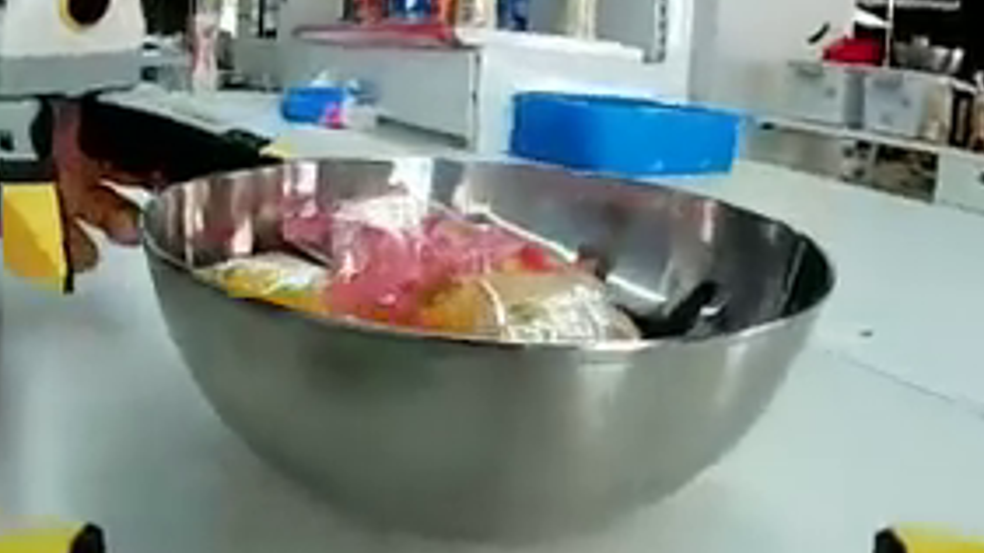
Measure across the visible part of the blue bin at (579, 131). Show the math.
True size ≈ 31.4 cm
Edges: (512, 129), (736, 140)
Apparent size = √((736 - 512)² + (140 - 129)²) = 224 px
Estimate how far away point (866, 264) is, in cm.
55.1
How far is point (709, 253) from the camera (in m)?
0.25
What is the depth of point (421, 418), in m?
0.13
